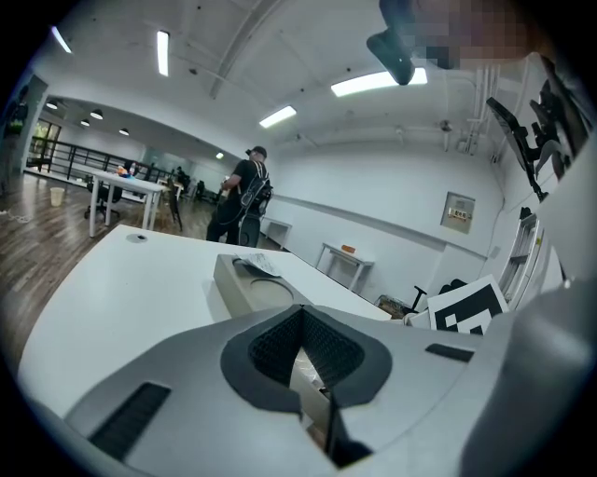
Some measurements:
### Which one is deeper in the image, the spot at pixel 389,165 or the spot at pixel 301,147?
the spot at pixel 301,147

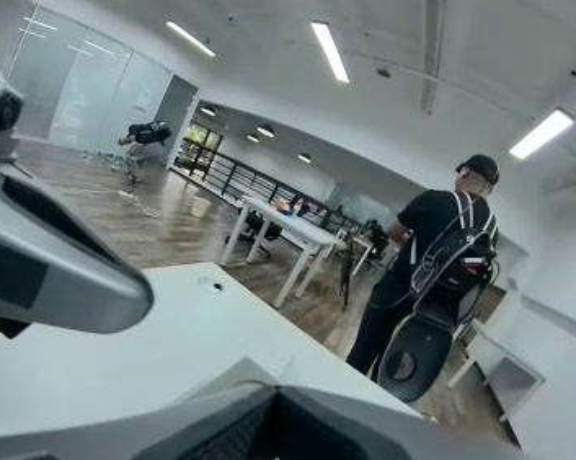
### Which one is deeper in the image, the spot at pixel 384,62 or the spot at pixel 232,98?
the spot at pixel 232,98

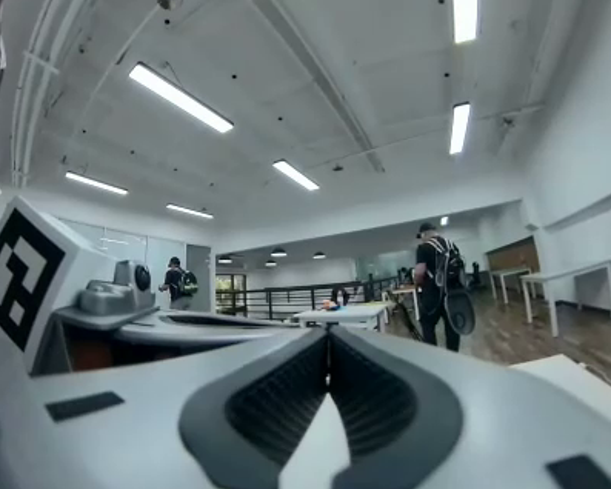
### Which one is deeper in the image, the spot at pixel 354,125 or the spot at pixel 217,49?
the spot at pixel 354,125

